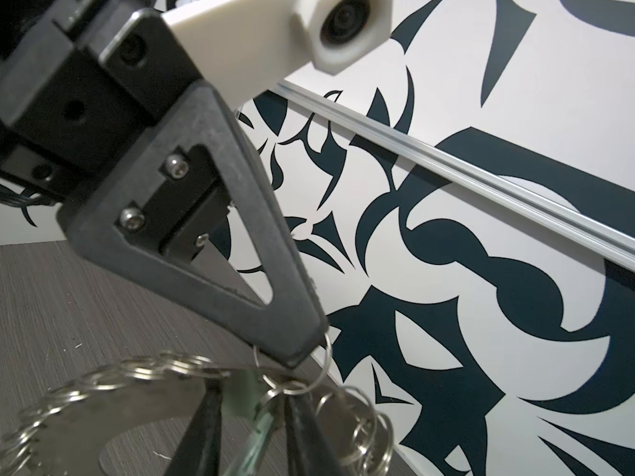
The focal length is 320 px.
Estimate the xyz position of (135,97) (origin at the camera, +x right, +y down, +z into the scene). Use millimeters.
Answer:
(-52, -38, 81)

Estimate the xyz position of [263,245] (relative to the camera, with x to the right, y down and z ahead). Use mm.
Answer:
(-16, 2, 89)

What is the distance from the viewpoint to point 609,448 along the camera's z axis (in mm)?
470

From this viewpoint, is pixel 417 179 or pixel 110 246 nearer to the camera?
pixel 110 246

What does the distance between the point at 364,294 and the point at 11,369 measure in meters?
0.54

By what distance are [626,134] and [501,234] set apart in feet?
0.53

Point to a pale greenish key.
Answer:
[255,448]

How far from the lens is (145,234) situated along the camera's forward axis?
0.314ft

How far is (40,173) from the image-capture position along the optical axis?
0.09 meters

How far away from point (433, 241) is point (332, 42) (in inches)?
18.91

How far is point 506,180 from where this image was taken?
48.2 centimetres

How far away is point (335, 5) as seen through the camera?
0.351 ft

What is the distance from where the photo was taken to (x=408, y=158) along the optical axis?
1.863 feet

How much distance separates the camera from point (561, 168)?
18.52 inches

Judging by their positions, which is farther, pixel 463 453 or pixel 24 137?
pixel 463 453

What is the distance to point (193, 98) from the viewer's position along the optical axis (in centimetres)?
9.0

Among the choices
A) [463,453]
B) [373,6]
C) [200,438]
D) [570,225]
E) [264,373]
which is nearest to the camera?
[200,438]
